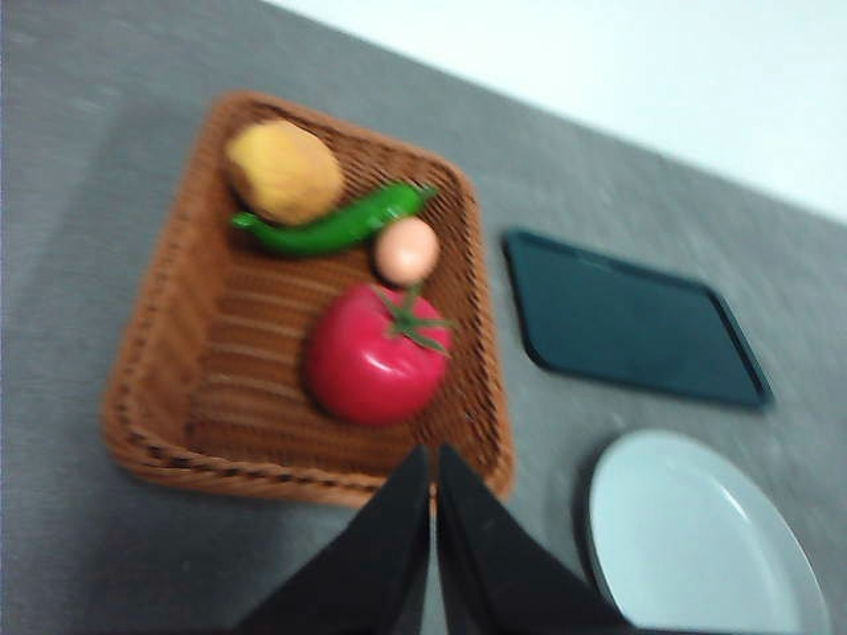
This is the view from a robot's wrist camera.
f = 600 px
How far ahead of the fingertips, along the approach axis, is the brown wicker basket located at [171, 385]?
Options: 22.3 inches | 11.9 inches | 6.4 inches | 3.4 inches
6.4 inches

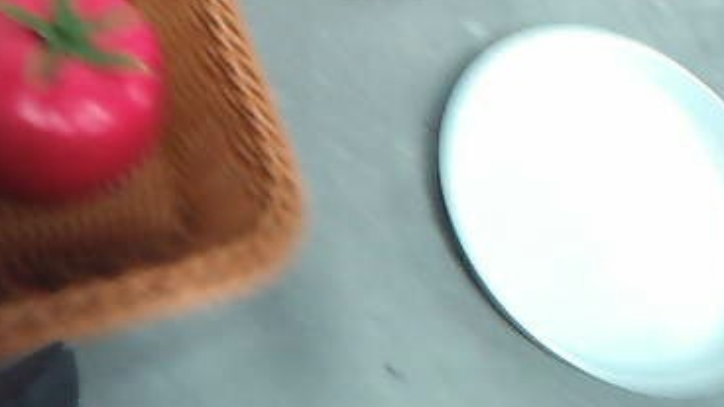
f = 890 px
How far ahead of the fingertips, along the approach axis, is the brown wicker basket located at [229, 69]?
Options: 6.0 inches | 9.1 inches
9.1 inches

